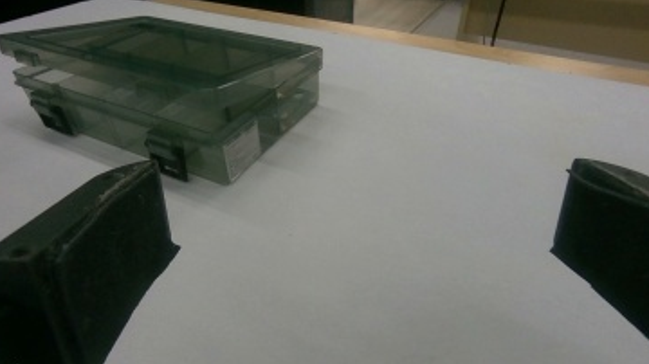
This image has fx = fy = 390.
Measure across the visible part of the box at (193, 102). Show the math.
Real size ≈ 21.6 cm
Opposite edges: (14, 71), (297, 121)
Size in the image = √((297 − 14)² + (121 − 71)²) = 287 px
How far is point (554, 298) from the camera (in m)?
0.188
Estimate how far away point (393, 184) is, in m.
0.256
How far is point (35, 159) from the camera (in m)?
0.278
